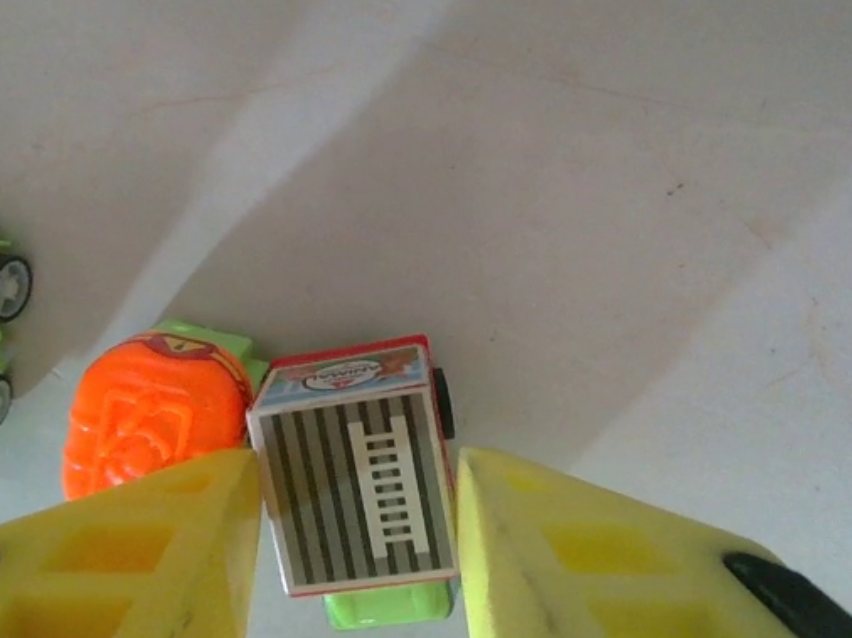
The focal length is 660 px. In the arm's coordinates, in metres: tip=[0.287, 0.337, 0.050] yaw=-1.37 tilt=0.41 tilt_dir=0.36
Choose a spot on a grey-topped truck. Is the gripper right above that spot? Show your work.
Grey-topped truck: at (346, 448)
Spot straight below the gripper: (359, 482)
Gap right in the image ~ -0.002 m
Gap up in the image ~ 0.005 m
Image right, in the arm's axes = (cos(yaw), sin(yaw)) = (cos(-1.37), sin(-1.37)) = (0.199, -0.980)
Image up, in the arm's axes = (-sin(yaw), cos(yaw)) = (0.980, 0.199)
Move = gap right * image right + gap up * image up = -0.002 * (0.199, -0.980) + 0.005 * (0.980, 0.199) = (0.005, 0.003) m
Target = tip + move = (0.287, 0.337) + (0.005, 0.003) = (0.292, 0.340) m
Length of the move = sqrt(0.005**2 + 0.003**2) = 0.006 m
Lined up (within 0.02 m)? 0.006 < 0.02, so yes
